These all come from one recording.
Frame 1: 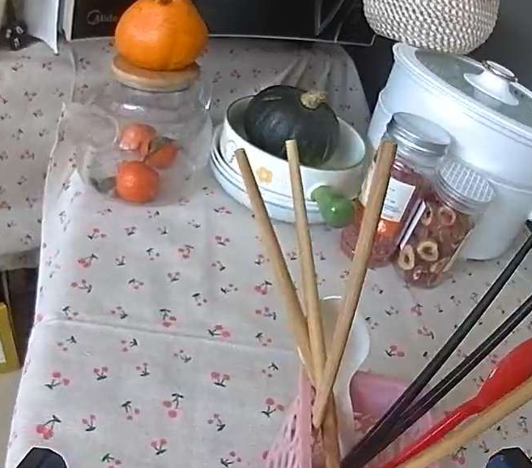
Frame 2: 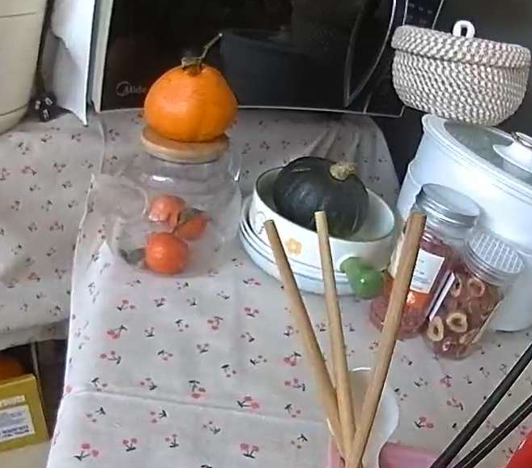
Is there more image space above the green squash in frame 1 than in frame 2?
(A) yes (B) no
B
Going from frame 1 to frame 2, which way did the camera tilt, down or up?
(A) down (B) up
B
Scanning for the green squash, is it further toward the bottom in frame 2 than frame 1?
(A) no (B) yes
B
